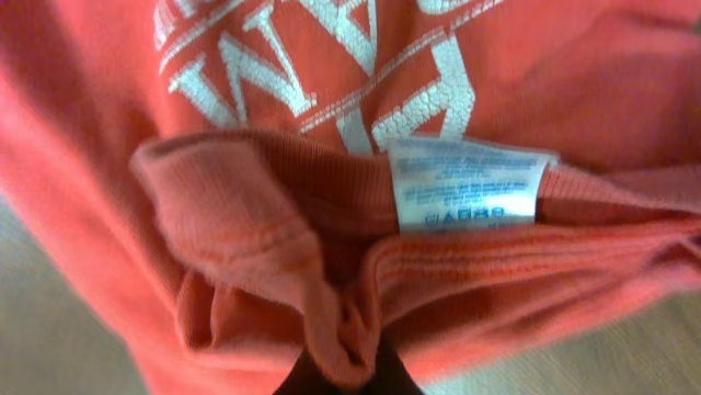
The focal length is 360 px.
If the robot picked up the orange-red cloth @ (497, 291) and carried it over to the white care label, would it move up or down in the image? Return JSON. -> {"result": "up"}
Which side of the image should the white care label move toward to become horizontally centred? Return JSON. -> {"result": "left"}
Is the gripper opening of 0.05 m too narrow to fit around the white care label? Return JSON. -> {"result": false}
